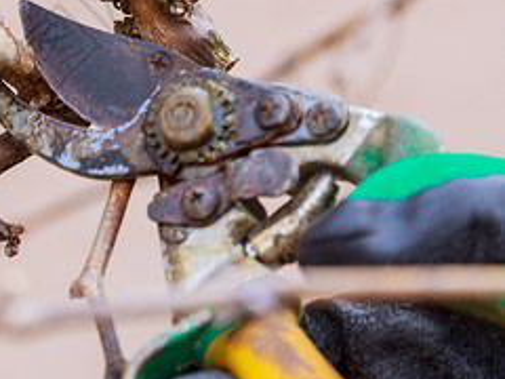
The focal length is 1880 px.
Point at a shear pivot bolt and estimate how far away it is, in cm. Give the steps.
Position in the image: (186, 118)
Edge pixels: (175, 148), (198, 89)
Apparent size = sqrt((198 - 175)^2 + (148 - 89)^2) = 63 px
Real size: about 1.3 cm
Depth = focal length * real size / apparent size = 1880 * 1.3 / 63 = 38.8 cm
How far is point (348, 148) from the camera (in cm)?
36.9
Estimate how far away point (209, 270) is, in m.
0.36
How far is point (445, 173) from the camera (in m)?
0.35
